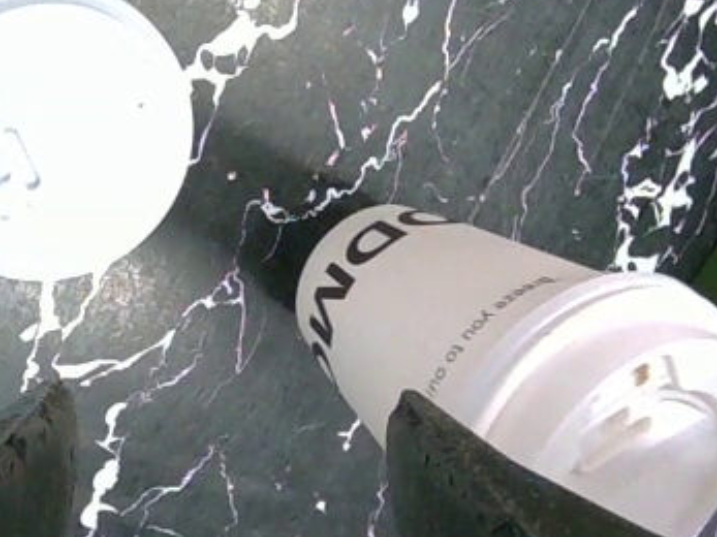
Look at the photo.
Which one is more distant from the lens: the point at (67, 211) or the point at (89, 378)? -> The point at (89, 378)
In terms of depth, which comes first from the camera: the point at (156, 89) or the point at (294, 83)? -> The point at (156, 89)
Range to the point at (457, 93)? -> 33.0cm
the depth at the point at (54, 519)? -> 12.8cm
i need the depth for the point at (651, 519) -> 23.1cm
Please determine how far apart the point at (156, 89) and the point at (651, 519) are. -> 17.6cm
